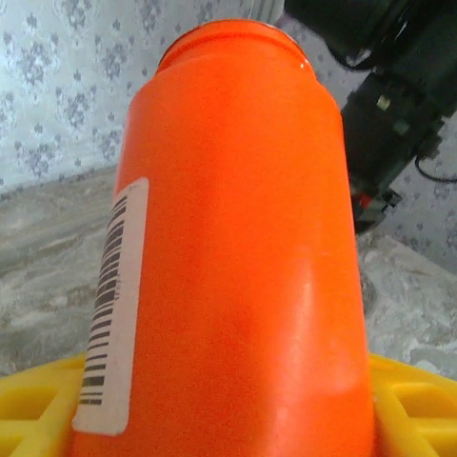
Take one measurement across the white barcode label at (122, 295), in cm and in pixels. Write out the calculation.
Physical size ~ 4.0 cm
Edge pixels: (98, 433), (143, 178)
Apparent size = sqrt((143 - 98)**2 + (433 - 178)**2) = 259 px
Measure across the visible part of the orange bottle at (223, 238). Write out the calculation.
Physical size ~ 4.5 cm
Edge pixels: (108, 238), (353, 238)
Apparent size = 353 - 108 = 245 px
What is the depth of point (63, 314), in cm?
36.8
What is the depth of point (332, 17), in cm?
22.0
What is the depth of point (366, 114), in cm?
22.6
